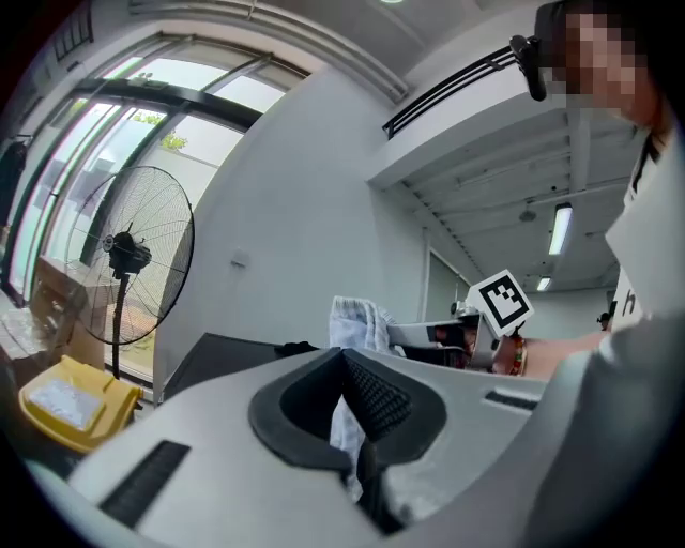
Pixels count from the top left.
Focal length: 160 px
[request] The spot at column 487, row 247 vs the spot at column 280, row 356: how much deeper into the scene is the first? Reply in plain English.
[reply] About 195 cm further away.
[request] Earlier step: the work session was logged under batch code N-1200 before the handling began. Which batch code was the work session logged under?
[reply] The session was logged under batch code N-1200.
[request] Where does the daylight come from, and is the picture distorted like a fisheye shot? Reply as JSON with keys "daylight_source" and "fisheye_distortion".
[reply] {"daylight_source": "large windows on the left", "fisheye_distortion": true}
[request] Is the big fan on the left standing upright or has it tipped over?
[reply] The fan is standing upright.
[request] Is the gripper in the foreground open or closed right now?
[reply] It looks closed, with the tips of its black jaws meeting.
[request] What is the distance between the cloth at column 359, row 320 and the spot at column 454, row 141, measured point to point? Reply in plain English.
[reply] I'd say 151 cm.
